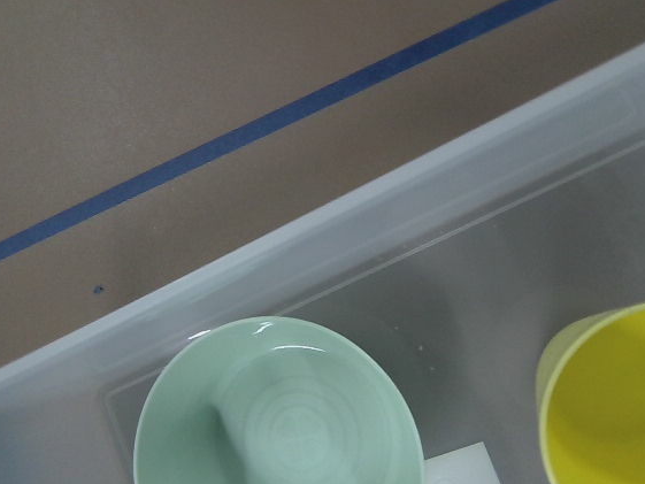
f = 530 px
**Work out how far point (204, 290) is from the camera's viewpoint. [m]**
0.173m

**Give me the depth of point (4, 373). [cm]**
18.1cm

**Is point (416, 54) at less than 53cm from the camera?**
yes

